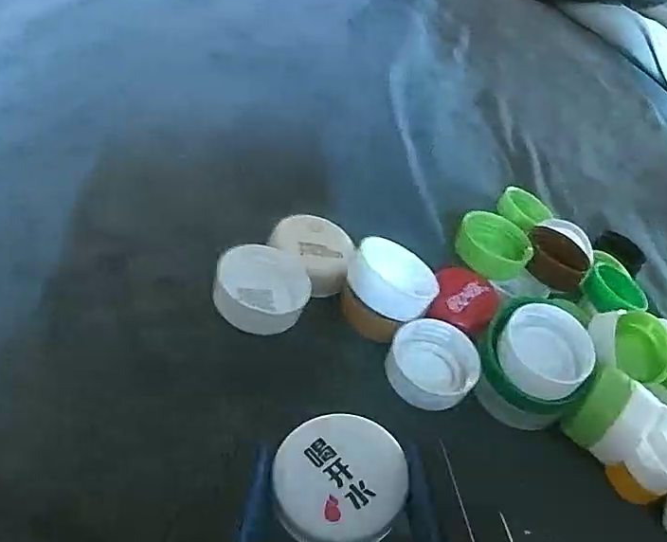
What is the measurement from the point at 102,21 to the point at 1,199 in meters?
0.155

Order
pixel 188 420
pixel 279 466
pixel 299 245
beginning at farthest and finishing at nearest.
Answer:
pixel 299 245, pixel 188 420, pixel 279 466

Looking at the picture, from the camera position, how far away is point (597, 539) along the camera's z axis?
0.524 ft

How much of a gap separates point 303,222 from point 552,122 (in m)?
0.257

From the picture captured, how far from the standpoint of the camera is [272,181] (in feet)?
0.773

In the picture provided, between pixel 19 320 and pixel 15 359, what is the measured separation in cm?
1.4

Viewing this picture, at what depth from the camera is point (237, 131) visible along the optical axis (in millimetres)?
252

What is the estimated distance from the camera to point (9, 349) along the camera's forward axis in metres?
0.148

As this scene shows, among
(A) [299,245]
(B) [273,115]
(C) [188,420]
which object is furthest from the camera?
(B) [273,115]

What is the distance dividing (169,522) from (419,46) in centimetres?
35.0

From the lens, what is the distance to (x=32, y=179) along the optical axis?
19.6 cm

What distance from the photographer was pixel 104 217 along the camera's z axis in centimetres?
19.5

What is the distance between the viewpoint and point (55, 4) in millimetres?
290

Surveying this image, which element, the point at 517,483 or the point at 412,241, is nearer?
the point at 517,483

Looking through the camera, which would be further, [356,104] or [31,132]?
[356,104]

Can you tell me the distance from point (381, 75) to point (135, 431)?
10.25 inches

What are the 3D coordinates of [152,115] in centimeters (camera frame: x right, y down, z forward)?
(-8.0, -7.0, 24.3)

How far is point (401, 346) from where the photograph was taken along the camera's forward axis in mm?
178

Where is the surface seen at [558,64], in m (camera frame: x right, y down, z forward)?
(0.206, -0.192, 0.485)

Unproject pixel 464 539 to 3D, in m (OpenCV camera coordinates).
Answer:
(0.021, 0.042, 0.084)

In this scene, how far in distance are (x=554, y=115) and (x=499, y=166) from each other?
12.6cm

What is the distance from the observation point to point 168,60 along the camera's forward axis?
0.278 meters

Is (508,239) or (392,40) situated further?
(392,40)
